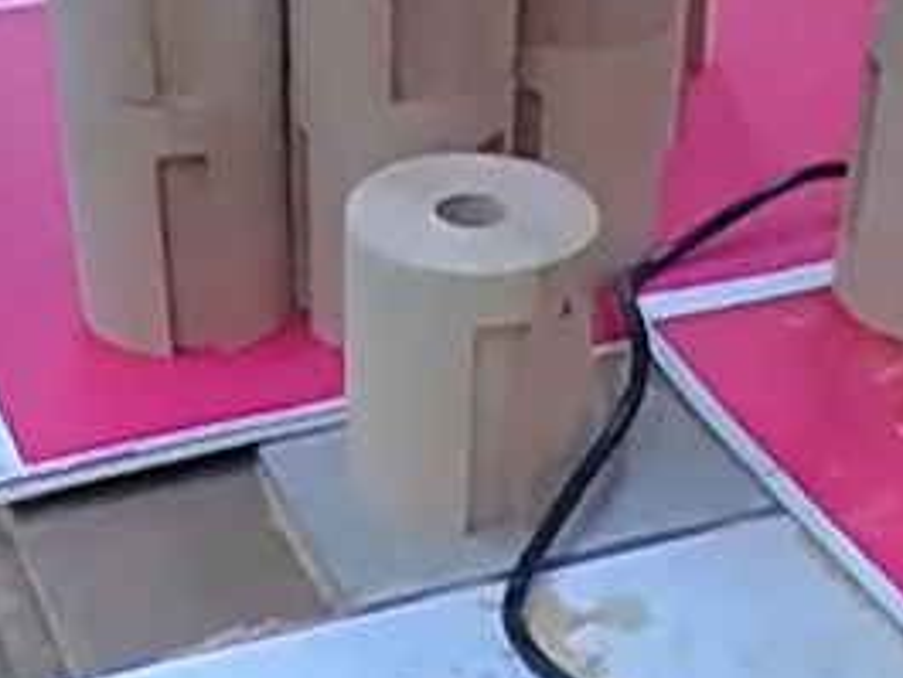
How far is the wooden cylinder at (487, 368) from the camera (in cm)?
66.2
